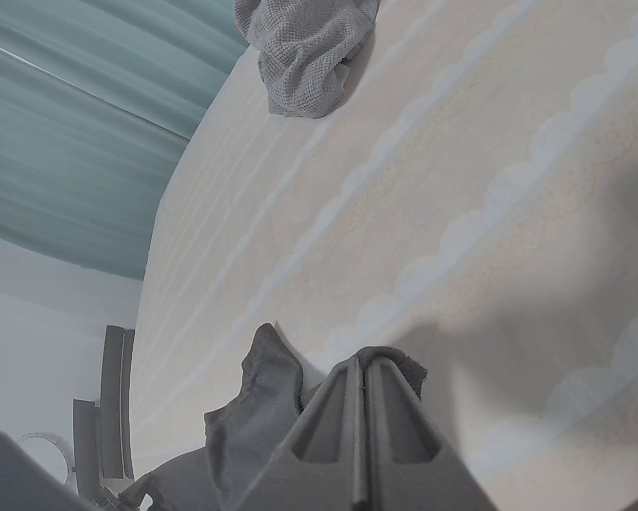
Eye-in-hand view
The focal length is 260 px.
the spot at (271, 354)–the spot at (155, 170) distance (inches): 73.7
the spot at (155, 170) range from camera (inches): 62.6
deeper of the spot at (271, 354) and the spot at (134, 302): spot at (134, 302)
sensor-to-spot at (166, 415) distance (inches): 16.2
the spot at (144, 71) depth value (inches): 42.7
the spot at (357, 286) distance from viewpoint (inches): 5.7
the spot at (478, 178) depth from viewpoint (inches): 4.0
